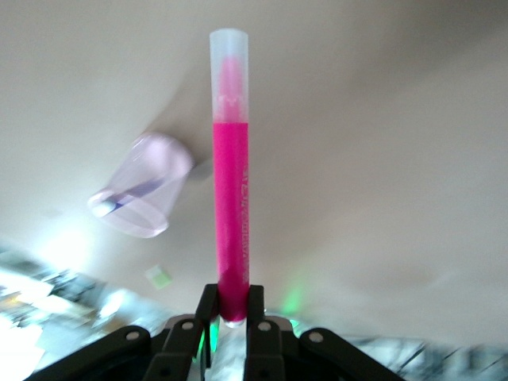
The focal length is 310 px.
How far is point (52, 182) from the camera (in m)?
0.595
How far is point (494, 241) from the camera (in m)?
0.382
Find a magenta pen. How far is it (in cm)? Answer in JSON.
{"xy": [228, 43], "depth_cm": 11.8}
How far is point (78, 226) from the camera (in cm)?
78.3
